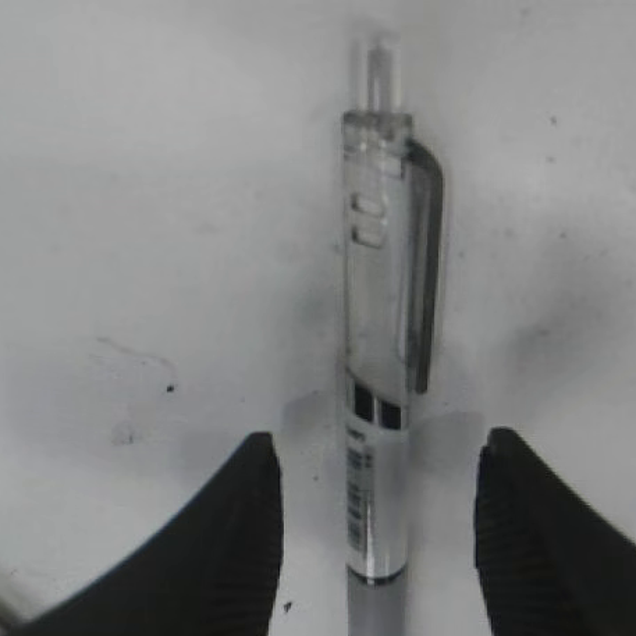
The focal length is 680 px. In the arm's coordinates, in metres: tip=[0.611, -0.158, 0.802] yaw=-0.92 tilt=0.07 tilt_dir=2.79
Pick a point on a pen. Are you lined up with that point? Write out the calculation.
Pen: at (382, 348)
Going straight down, the gripper lands at: (374, 450)
Error right in the picture ~ 0.002 m
Error up in the picture ~ 0.020 m
Picture right, in the arm's axes = (cos(yaw), sin(yaw)) = (cos(-0.92), sin(-0.92)) = (0.606, -0.796)
Picture up, in the arm's axes = (-sin(yaw), cos(yaw)) = (0.796, 0.606)
Move = error right * picture right + error up * picture up = 0.002 * (0.606, -0.796) + 0.020 * (0.796, 0.606) = (0.017, 0.011) m
Target = tip + move = (0.611, -0.158) + (0.017, 0.011) = (0.628, -0.147) m
Length of the move = sqrt(0.017**2 + 0.011**2) = 0.02025 m
Lined up (within 0.02 m)? 0.02025 >= 0.02, so no
